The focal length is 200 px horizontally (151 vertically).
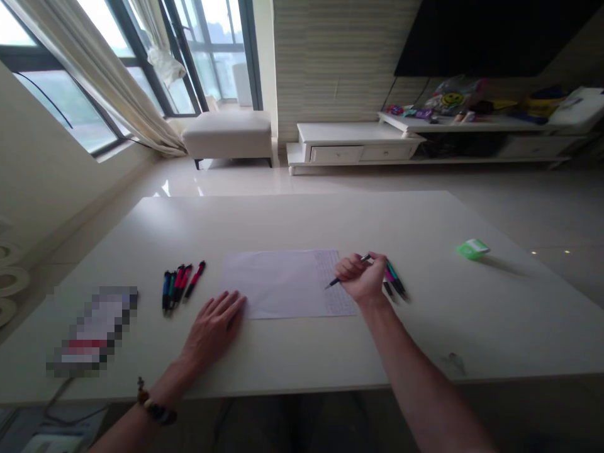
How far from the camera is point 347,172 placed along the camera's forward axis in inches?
68.35

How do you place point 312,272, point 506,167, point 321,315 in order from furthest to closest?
point 506,167
point 312,272
point 321,315

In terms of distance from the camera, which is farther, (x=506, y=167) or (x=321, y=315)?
(x=506, y=167)

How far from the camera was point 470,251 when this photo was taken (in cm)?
55.0

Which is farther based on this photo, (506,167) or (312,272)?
(506,167)

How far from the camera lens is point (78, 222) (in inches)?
45.05

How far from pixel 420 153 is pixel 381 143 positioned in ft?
1.52

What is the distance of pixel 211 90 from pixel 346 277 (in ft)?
15.33

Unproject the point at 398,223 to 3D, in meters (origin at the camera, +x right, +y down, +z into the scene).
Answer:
(0.885, -0.037, 1.909)

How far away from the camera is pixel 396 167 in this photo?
5.683 ft

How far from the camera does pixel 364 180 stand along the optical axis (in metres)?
1.79

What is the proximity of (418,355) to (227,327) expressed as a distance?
316 mm

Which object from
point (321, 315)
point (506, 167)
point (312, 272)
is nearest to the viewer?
point (321, 315)

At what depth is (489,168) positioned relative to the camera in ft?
5.52

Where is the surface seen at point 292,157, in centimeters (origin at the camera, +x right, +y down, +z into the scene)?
(-7.9, -75.1, 161.1)

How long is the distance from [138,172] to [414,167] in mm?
2294

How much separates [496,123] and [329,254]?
84.18 inches

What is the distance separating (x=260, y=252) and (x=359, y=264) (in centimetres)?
27.2

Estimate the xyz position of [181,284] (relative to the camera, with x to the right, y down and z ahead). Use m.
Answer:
(-0.290, 0.183, 0.460)

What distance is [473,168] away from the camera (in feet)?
5.53

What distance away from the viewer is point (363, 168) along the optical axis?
172.8cm

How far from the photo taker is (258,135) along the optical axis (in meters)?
1.42
